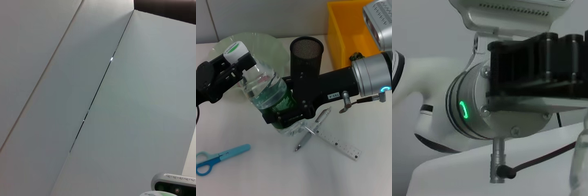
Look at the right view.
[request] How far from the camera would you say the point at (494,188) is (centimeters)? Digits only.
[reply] 64.3
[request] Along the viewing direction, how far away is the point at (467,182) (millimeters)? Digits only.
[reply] 678
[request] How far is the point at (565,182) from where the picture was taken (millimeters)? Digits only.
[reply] 610
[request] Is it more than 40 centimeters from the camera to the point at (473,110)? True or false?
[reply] false
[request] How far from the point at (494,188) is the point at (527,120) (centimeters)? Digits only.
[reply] 34.6
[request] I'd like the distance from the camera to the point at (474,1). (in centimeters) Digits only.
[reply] 31.2
